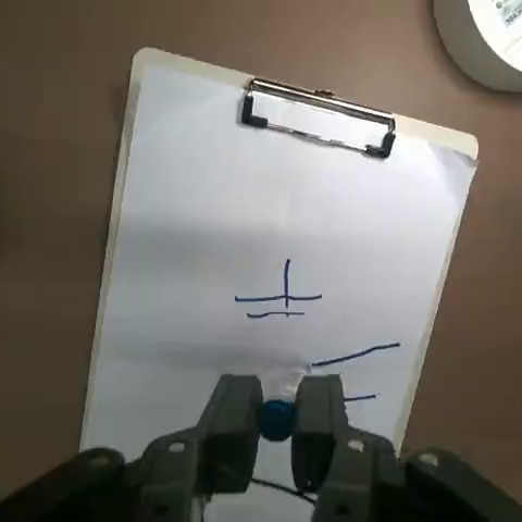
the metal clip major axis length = 10 centimeters
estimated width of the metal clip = 3 centimeters
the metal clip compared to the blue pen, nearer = the blue pen
